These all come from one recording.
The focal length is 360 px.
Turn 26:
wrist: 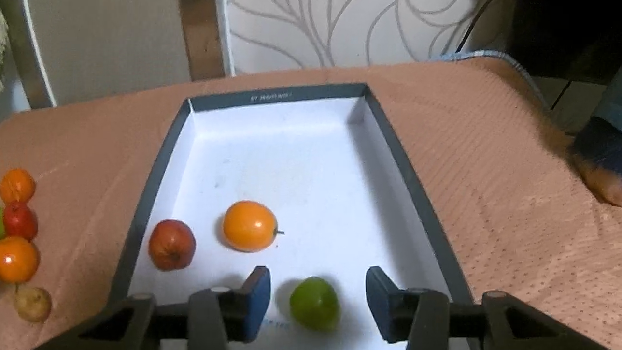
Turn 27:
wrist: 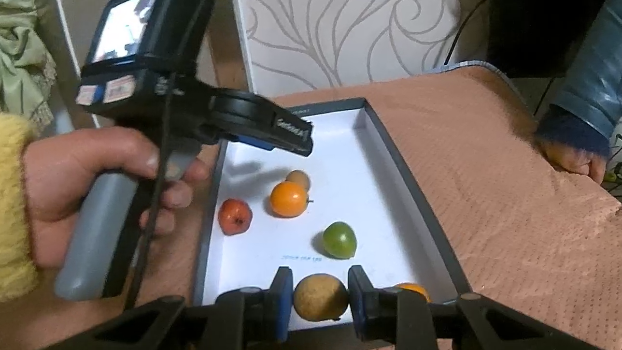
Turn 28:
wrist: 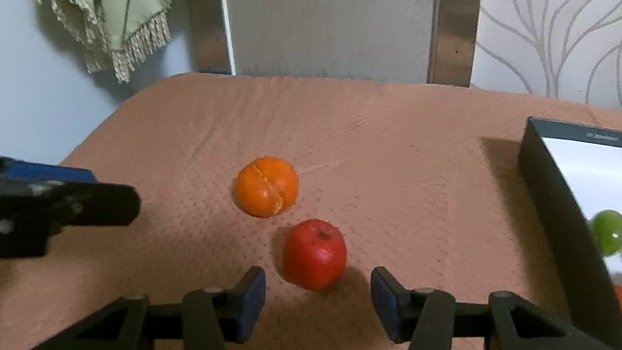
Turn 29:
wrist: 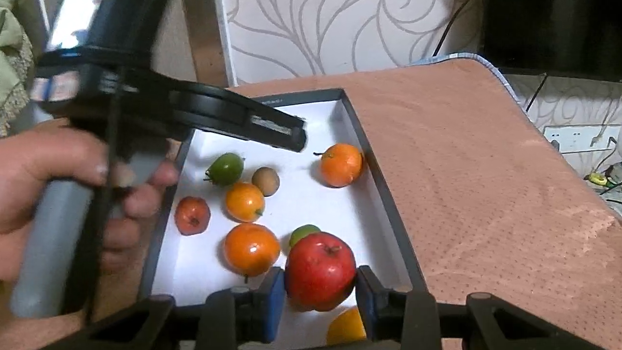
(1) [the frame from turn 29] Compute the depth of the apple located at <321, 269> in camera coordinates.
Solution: about 13.3cm
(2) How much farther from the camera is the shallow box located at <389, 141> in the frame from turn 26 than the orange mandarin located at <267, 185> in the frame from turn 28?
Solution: 5.3cm
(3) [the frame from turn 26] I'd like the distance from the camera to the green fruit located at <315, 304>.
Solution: about 17.2cm
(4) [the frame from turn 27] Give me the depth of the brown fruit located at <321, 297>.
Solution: about 12.7cm
